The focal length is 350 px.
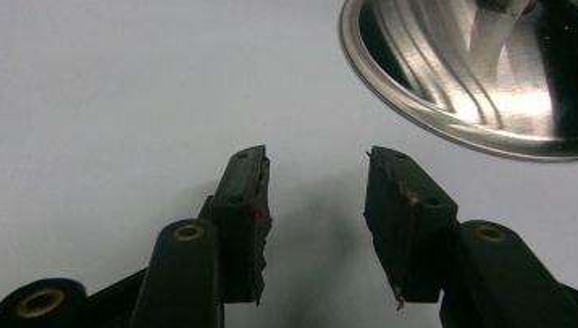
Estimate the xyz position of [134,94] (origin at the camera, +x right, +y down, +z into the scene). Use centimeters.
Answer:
(-6.5, -2.9, 14.7)

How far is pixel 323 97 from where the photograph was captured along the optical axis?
149mm

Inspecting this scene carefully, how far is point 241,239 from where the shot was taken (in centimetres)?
6.9

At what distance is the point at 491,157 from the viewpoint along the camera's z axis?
135 millimetres

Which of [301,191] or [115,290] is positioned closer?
[115,290]

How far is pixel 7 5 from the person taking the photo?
0.589ft

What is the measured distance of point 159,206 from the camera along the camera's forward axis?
11.9 centimetres

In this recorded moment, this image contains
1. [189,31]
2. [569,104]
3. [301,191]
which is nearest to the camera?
[301,191]

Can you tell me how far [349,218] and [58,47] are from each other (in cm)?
15.5

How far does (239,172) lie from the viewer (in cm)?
8.2

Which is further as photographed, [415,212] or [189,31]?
[189,31]

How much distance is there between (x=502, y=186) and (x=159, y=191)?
0.404 ft

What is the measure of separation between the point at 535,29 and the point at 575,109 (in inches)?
1.88

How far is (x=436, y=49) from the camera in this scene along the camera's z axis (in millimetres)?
162

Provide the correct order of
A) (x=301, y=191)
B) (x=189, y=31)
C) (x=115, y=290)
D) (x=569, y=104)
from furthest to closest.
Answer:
(x=189, y=31)
(x=569, y=104)
(x=301, y=191)
(x=115, y=290)

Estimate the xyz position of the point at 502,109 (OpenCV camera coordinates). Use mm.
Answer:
(88, -23, 144)

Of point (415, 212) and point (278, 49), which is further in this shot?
point (278, 49)

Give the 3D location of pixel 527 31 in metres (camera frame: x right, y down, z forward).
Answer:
(0.114, -0.064, 0.168)

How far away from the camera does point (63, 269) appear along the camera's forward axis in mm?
105

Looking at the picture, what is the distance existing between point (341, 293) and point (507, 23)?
14.1cm

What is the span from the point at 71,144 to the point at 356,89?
0.381 ft

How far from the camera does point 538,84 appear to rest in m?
0.15

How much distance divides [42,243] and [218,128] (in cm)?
7.0
